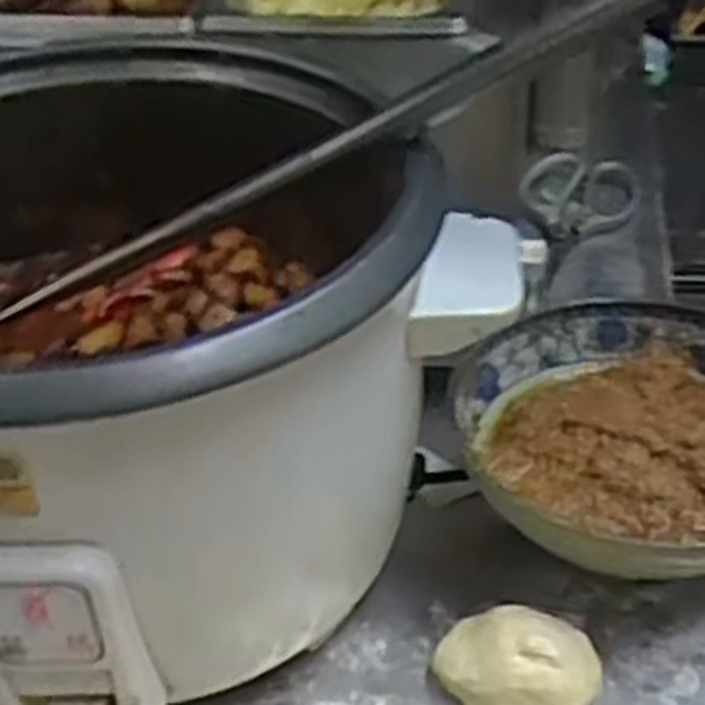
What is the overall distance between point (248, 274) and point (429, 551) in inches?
7.84

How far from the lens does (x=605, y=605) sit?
25.24 inches

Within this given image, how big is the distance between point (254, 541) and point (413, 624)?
14.5cm

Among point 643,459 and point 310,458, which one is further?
point 643,459

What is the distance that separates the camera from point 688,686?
23.37 inches

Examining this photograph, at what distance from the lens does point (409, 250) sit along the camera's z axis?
500 mm

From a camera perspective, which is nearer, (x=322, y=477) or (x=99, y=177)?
(x=322, y=477)

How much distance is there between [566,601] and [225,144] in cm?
31.5

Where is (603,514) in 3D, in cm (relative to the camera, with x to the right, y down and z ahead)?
(13.9, 9.0, 63.6)

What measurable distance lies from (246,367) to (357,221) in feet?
0.687

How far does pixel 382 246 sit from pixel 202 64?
0.690 ft

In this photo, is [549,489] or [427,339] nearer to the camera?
[427,339]

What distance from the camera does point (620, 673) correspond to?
606 mm

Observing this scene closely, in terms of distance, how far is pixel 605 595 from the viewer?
0.643m

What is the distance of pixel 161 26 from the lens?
26.60 inches

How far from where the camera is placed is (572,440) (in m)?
0.677

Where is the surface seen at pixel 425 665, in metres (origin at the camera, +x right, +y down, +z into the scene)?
(0.039, 0.169, 0.610)

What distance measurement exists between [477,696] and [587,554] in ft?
0.299

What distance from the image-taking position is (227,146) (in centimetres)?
65.3

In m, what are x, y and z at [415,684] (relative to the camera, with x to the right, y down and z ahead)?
(0.034, 0.177, 0.600)

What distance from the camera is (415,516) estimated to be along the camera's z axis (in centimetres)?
71.7
